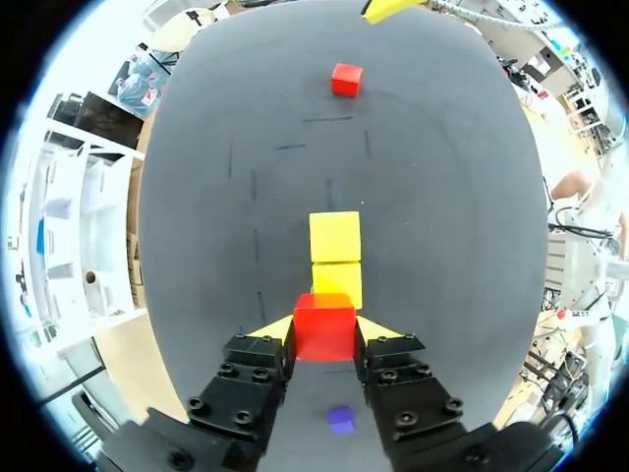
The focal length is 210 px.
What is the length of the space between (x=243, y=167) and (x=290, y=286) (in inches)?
5.80

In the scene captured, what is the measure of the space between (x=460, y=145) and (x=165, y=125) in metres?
0.440

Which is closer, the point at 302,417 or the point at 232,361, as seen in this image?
the point at 232,361

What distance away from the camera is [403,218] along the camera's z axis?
211 mm

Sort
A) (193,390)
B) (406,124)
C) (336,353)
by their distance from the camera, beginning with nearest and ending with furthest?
(336,353)
(406,124)
(193,390)

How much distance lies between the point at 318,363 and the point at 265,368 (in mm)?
190

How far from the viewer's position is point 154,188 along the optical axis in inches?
8.91

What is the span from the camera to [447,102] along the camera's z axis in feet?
0.665

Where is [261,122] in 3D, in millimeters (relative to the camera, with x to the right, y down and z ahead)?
(-76, -145, 217)

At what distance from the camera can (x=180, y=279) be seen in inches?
8.93

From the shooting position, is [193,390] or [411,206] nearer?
[411,206]

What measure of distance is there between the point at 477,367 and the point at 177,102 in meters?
0.645

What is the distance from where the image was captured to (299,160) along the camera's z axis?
0.707 feet

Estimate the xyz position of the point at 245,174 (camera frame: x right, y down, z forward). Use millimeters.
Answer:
(-91, -76, 219)

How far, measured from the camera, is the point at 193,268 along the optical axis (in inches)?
8.87

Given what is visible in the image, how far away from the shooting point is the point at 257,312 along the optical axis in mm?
222

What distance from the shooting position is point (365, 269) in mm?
215

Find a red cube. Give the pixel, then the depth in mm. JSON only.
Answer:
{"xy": [324, 331], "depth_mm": 100}
